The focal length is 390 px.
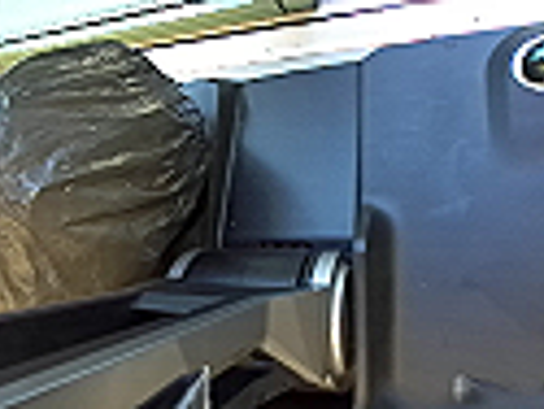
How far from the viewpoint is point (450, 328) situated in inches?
14.47

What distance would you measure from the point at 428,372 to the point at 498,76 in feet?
0.982

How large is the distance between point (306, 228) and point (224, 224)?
0.114 m

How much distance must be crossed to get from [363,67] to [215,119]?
0.213m

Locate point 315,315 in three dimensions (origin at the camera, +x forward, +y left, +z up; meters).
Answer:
(0.317, -0.035, -0.090)

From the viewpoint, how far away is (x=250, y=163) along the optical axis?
0.537 metres

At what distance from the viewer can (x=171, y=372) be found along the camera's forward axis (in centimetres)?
17.7

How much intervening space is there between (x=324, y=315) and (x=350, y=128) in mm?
249

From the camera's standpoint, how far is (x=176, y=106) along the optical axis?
387 mm

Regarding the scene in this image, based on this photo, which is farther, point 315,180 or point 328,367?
point 315,180

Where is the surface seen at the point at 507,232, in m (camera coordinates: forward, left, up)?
(0.369, -0.222, -0.027)

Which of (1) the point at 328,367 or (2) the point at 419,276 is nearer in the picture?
(1) the point at 328,367

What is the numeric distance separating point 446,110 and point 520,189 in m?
0.106

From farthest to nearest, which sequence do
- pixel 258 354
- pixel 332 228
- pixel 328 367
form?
pixel 332 228 → pixel 328 367 → pixel 258 354

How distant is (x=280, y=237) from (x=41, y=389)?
388 mm

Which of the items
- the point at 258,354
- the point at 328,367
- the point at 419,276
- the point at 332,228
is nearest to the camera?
the point at 258,354

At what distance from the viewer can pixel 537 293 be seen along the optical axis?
35.0cm

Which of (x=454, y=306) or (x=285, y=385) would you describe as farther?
(x=454, y=306)

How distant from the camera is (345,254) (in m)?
0.371

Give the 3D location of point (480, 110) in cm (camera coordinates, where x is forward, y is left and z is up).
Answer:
(39.5, -21.1, 9.5)

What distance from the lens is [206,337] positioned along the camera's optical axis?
202 mm

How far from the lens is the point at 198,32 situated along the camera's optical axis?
0.872 metres

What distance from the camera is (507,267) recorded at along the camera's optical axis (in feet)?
1.190
